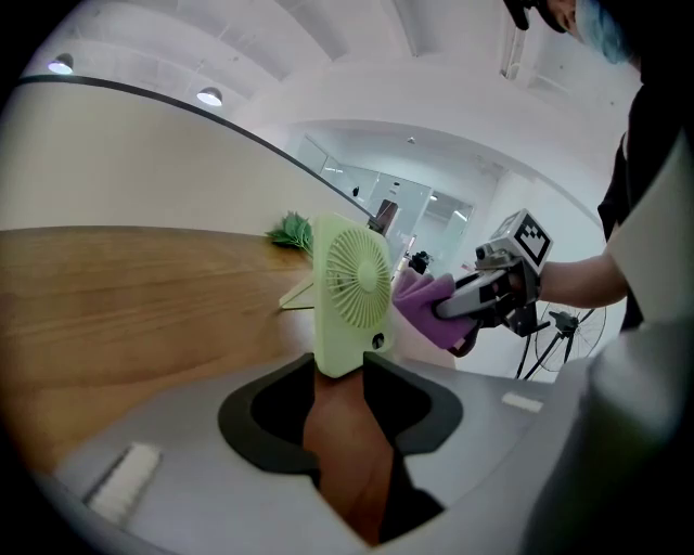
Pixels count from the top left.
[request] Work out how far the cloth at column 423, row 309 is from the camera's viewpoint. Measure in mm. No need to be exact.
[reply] 184 mm.
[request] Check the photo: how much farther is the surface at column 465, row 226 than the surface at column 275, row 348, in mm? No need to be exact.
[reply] 2519 mm.
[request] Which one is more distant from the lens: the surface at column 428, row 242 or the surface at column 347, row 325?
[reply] The surface at column 428, row 242.
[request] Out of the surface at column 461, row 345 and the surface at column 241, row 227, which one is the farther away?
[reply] The surface at column 241, row 227.
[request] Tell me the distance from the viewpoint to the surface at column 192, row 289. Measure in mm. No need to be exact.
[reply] 164 mm.
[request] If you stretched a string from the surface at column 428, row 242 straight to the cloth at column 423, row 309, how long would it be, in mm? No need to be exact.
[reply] 3927 mm.
